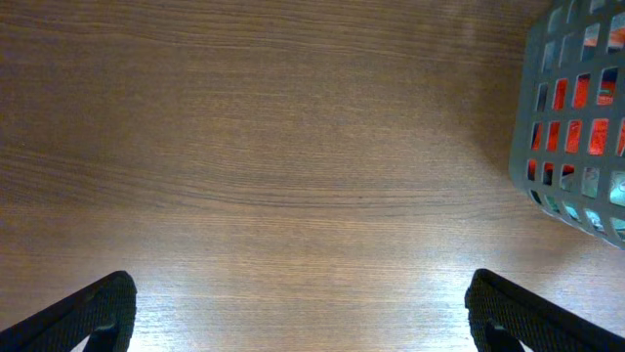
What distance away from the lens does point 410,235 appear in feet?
1.172

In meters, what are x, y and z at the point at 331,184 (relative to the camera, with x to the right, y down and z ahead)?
(0.019, 0.008, 0.345)

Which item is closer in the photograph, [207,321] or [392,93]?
[392,93]

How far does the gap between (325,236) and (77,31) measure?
1.080 ft

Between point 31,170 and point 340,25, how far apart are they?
0.356m

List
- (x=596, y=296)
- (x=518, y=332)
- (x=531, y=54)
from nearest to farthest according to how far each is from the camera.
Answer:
(x=518, y=332)
(x=531, y=54)
(x=596, y=296)

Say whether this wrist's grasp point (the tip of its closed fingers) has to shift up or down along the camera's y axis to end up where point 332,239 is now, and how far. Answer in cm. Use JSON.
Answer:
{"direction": "down", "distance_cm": 3.6}

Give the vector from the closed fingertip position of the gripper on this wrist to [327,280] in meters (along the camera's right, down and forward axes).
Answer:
(0.017, 0.084, 0.265)

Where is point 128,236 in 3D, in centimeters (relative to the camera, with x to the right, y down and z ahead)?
(-20.2, 6.5, 34.3)

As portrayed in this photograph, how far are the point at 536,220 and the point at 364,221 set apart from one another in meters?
0.200

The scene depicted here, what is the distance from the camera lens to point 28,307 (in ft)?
1.148

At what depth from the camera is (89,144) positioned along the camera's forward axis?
32.9cm

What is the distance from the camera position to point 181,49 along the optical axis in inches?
12.61

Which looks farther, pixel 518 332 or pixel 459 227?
pixel 459 227

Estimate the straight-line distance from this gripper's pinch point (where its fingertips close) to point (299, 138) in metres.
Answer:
0.254

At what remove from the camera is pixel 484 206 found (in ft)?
1.170

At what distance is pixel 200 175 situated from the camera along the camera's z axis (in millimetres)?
338

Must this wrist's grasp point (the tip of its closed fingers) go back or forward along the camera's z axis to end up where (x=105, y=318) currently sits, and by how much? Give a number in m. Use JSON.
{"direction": "back", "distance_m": 0.026}

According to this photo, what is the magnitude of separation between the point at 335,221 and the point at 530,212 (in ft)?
0.738

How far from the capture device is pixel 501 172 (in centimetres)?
35.2

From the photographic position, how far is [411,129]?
1.119ft

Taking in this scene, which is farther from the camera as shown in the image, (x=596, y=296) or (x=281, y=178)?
(x=596, y=296)

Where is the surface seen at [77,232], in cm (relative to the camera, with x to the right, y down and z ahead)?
(-25.6, 6.0, 34.0)

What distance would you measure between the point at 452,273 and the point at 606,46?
0.253 meters

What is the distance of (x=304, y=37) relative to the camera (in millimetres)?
324

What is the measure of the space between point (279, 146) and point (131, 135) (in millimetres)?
155

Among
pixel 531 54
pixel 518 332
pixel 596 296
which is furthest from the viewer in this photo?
pixel 596 296
